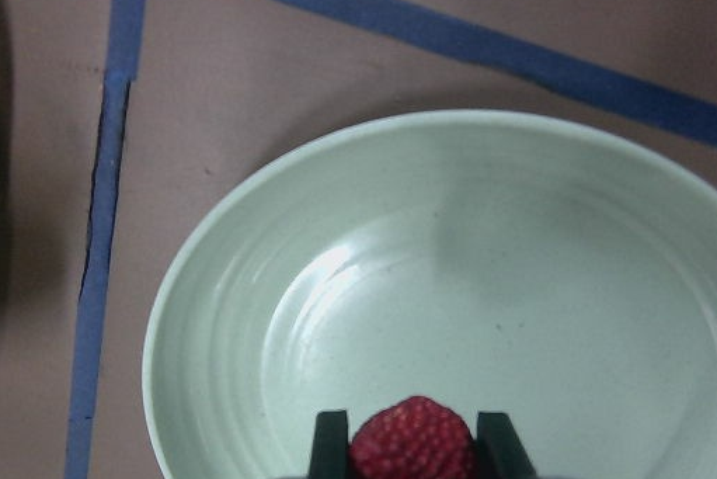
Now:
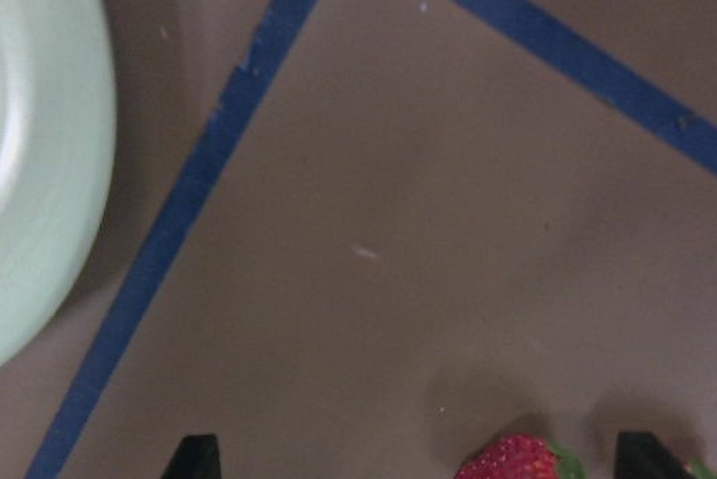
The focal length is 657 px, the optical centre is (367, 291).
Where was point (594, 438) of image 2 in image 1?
out of view
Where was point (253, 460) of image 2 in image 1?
out of view
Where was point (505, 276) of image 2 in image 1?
out of view
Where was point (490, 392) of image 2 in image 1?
out of view
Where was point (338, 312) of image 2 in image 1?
out of view
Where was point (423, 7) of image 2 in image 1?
out of view
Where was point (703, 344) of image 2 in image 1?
out of view
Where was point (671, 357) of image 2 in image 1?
out of view
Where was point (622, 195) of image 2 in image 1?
out of view
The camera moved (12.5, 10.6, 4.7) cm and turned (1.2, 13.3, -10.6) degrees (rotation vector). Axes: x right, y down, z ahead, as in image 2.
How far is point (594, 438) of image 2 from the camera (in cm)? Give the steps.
Match in image 1: out of view, so can't triangulate
Depth by eye ≈ 20.9 cm
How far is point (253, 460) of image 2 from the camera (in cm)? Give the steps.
Match in image 1: out of view, so can't triangulate
Depth by eye ≈ 21.7 cm
